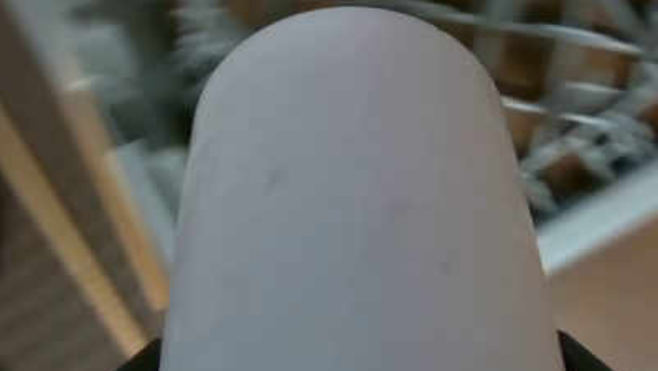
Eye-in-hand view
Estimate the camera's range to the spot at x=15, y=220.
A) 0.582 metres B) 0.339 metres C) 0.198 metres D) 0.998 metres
B

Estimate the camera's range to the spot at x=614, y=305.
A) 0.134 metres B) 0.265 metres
B

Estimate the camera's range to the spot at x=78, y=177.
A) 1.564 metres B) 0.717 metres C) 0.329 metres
C

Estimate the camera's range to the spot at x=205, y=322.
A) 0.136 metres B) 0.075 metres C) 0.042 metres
B

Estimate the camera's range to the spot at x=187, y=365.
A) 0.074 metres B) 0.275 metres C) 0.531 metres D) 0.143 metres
A

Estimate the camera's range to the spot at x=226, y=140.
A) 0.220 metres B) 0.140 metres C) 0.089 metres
C

